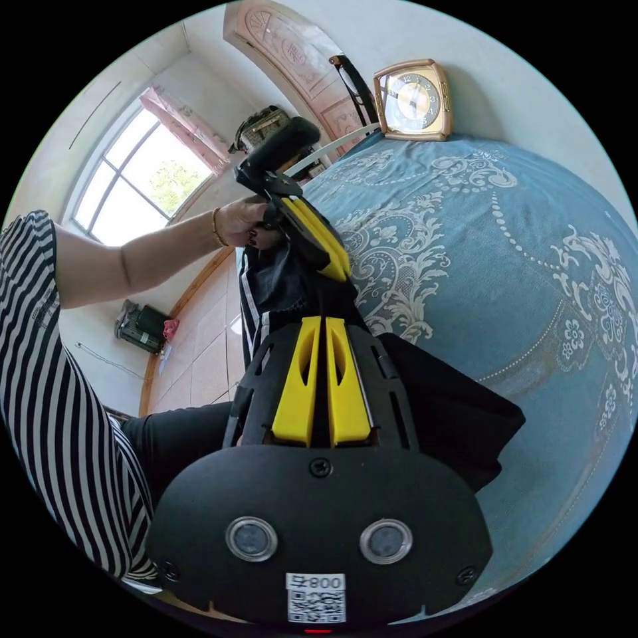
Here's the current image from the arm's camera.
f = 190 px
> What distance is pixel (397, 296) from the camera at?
~24.8 cm
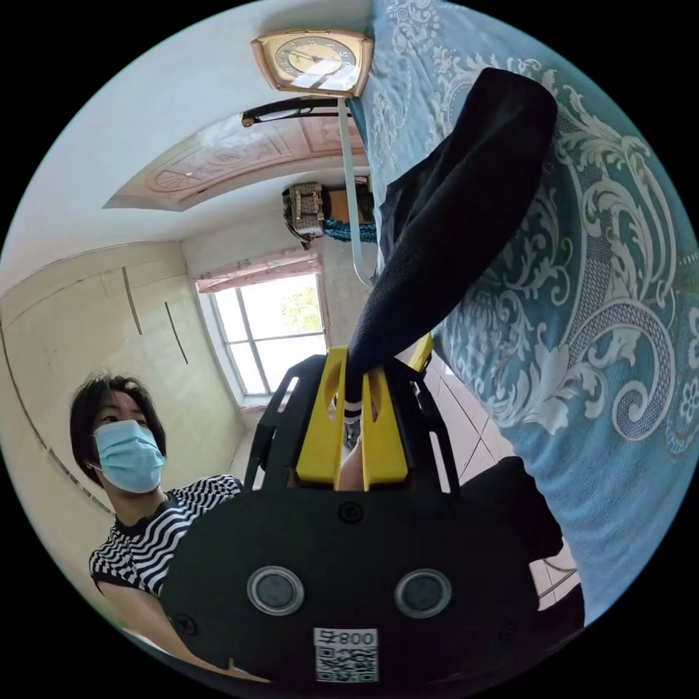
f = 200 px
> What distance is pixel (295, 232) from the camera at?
~199.3 cm
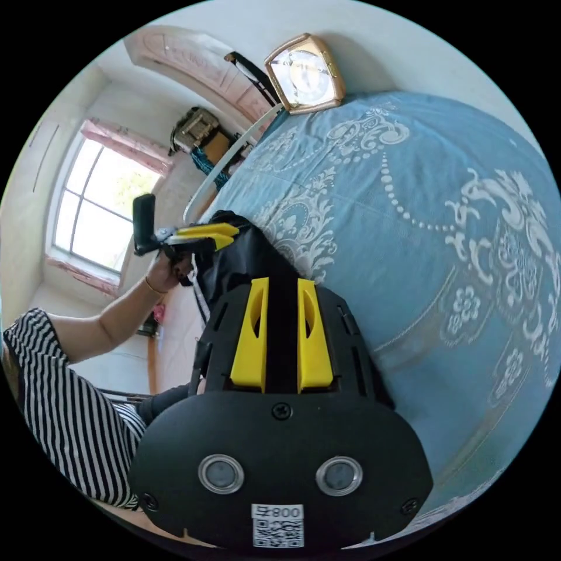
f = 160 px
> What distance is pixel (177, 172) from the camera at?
~191.3 cm
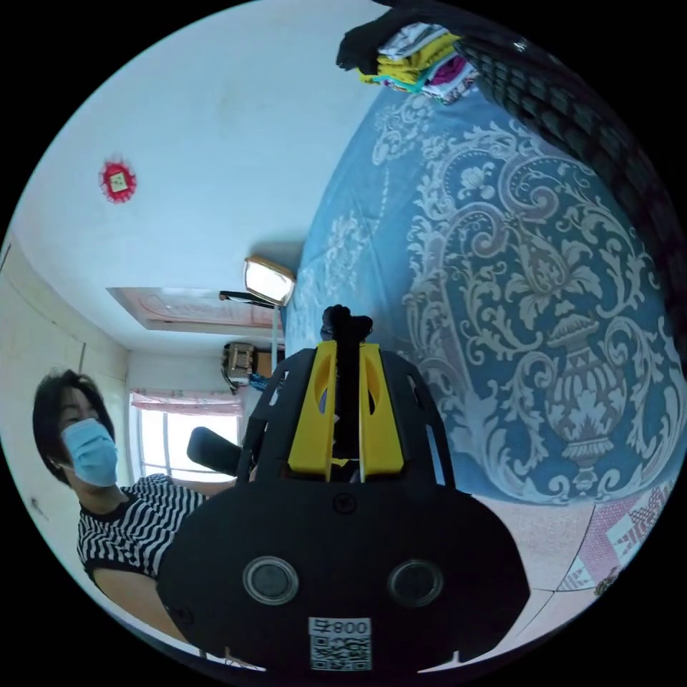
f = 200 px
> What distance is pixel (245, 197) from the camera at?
~72.3 cm
